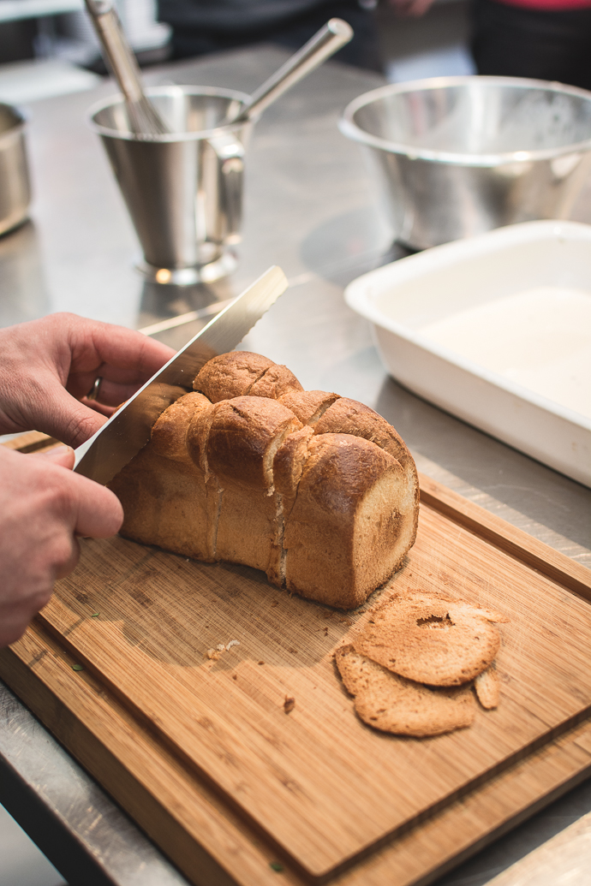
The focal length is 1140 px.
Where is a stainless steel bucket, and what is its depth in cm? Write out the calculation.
Position in the image: (182, 180)
Edges: (170, 86), (194, 281)
Size in the image = sqrt((194 - 170)^2 + (281 - 86)^2) = 196 px
Actual size ≈ 20.1 cm
Distance = focal length * actual size / size in the image = 1140 * 20.1 / 196 = 116.9 cm
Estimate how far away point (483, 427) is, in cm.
94.3
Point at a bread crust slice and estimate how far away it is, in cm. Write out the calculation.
Position in the image: (431, 638)
Edges: (360, 634), (499, 643)
Size in the image = sqrt((499 - 360)^2 + (643 - 634)^2) = 139 px
Actual size ≈ 9.2 cm
Distance = focal length * actual size / size in the image = 1140 * 9.2 / 139 = 75.5 cm
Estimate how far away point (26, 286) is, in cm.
122.2
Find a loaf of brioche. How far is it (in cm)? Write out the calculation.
Position in the image: (275, 481)
Edges: (147, 444), (415, 526)
Size in the image = sqrt((415 - 147)^2 + (526 - 444)^2) = 280 px
Actual size ≈ 19.4 cm
Distance = focal length * actual size / size in the image = 1140 * 19.4 / 280 = 79.0 cm
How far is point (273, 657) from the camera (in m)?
0.745
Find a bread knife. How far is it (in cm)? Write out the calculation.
Position in the image: (175, 380)
Edges: (82, 474), (283, 272)
Size in the image = sqrt((283 - 82)^2 + (474 - 272)^2) = 285 px
Actual size ≈ 20.2 cm
Distance = focal length * actual size / size in the image = 1140 * 20.2 / 285 = 80.8 cm
